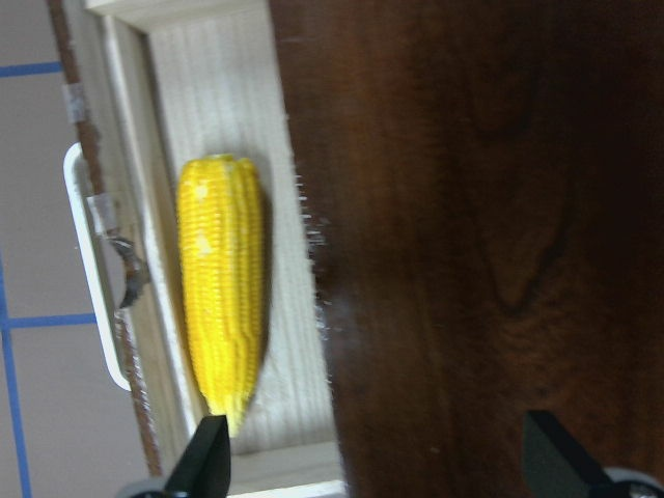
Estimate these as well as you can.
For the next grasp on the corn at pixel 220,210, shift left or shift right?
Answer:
left
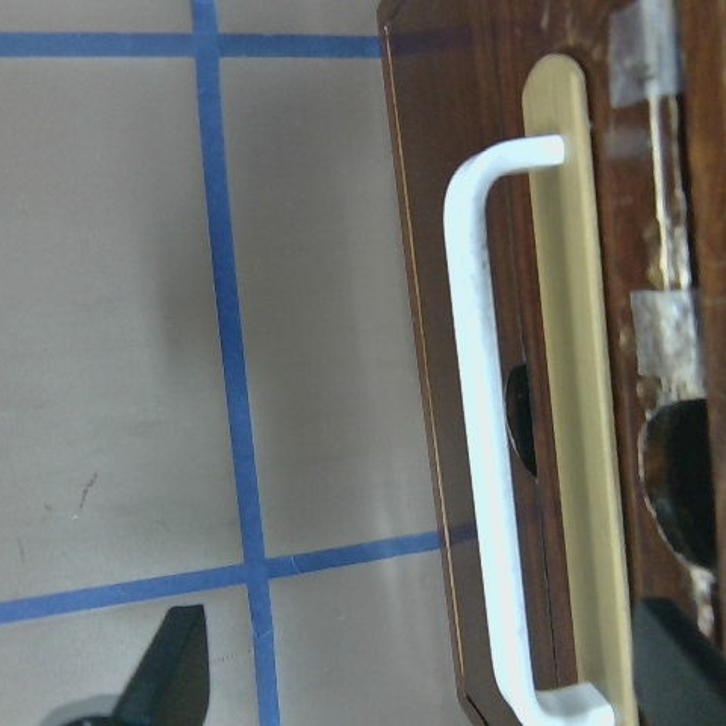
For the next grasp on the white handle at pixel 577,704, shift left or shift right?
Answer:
right
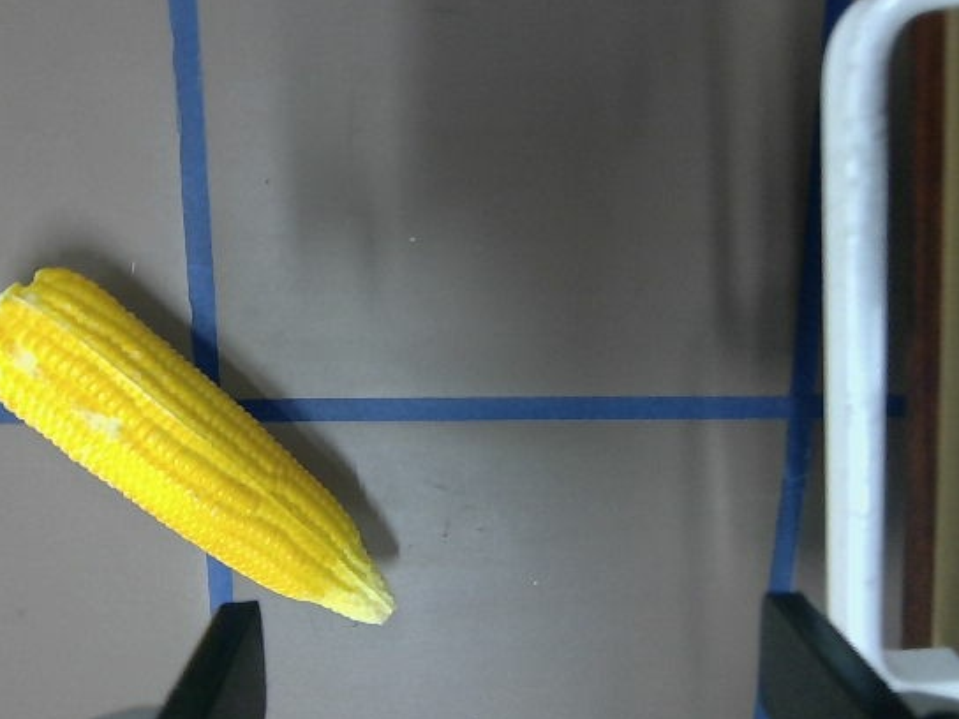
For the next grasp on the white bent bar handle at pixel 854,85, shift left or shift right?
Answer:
right
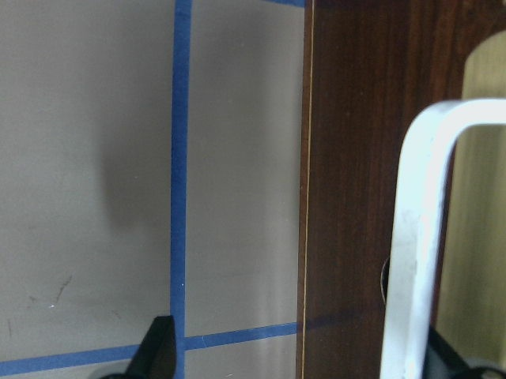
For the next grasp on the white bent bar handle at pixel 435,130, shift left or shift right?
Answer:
right
